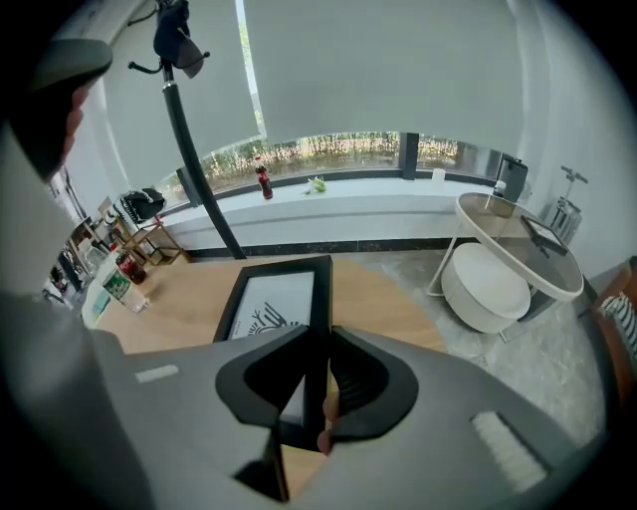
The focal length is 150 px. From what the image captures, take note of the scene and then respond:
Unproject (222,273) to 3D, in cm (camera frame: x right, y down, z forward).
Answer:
(-21.7, 4.6, 29.8)

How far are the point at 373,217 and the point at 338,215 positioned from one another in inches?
7.67

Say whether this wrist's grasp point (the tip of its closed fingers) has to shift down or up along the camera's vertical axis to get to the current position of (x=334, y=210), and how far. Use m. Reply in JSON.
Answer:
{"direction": "up", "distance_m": 0.280}

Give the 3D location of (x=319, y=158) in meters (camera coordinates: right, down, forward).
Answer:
(0.001, -0.638, 0.922)

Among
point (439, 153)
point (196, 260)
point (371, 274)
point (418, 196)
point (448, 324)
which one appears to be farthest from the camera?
point (196, 260)

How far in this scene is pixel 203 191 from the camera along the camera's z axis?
1.348ft

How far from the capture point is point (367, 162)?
90.2cm

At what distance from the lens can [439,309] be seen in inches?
23.80

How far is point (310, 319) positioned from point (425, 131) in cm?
103.0

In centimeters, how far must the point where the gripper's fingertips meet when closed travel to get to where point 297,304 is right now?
2.5

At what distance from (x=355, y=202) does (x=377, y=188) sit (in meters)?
0.166

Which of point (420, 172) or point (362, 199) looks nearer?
point (362, 199)

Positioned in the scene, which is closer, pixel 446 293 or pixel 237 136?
pixel 446 293

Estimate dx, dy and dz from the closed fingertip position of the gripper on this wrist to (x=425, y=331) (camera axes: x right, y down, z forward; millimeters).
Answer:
(148, 52, 56)

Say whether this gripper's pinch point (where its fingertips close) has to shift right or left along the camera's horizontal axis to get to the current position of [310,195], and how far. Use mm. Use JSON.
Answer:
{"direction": "left", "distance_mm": 46}

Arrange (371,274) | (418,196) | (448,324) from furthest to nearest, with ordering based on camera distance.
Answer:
(418,196) → (448,324) → (371,274)

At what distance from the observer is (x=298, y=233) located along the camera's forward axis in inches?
36.41

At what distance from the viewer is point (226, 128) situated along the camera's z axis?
2.152ft

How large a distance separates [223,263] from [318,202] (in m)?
0.572

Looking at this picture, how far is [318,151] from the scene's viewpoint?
89.0cm

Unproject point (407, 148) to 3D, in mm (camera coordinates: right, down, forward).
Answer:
(514, -609, 701)

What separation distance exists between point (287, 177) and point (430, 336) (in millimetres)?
1096

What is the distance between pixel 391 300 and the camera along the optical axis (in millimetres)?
207

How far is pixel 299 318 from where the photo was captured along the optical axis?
0.120m

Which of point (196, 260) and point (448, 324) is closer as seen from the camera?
point (448, 324)

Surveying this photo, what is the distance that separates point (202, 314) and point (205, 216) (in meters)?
0.923

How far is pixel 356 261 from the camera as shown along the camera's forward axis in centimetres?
93.8
